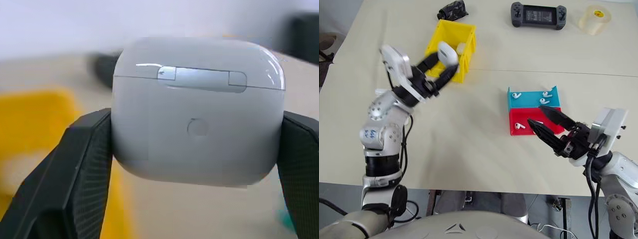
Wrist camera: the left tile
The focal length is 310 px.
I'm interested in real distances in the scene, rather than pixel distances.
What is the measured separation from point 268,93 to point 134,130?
41 mm

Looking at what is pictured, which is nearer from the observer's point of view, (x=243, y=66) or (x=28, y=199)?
(x=28, y=199)

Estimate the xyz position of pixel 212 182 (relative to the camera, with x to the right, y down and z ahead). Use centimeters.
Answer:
(1.6, 1.9, 9.1)

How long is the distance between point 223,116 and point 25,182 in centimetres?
5.3

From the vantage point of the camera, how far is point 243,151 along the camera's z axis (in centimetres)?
8.7

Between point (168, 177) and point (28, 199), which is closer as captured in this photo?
point (28, 199)

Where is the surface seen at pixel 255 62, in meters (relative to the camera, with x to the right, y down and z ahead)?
(0.028, -0.017, 0.087)

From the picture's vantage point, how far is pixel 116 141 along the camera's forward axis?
0.09 meters

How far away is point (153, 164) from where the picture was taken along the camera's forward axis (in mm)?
92

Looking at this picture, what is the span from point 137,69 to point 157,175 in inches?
1.28

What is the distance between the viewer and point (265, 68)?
8.7 centimetres

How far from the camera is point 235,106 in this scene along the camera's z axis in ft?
0.28

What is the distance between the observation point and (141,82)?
0.09 meters

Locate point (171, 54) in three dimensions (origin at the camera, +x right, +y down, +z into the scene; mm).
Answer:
(4, -19, 88)

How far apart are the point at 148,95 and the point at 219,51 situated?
0.03m

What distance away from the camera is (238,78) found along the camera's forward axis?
8.7 centimetres

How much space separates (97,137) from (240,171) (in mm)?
42

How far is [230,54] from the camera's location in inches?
3.44

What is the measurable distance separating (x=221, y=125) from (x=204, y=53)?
0.02 m

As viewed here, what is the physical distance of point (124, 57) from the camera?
0.09 m
